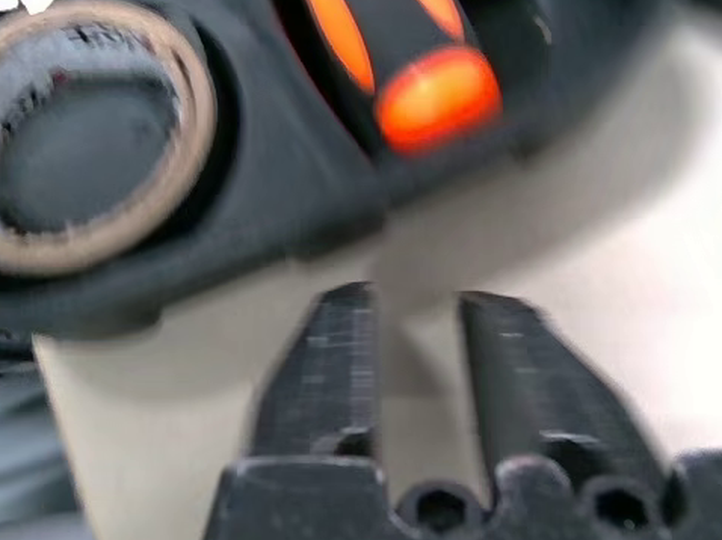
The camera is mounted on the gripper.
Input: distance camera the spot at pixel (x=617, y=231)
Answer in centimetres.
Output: 11
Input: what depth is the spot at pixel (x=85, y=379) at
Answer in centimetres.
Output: 12
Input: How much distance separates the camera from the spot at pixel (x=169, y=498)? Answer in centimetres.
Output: 11
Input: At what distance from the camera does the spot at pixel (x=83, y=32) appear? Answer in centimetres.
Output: 11
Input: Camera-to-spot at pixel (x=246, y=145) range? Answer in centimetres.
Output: 11
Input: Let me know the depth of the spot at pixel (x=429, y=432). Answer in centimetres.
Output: 10
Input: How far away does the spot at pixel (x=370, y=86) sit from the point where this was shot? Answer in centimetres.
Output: 10
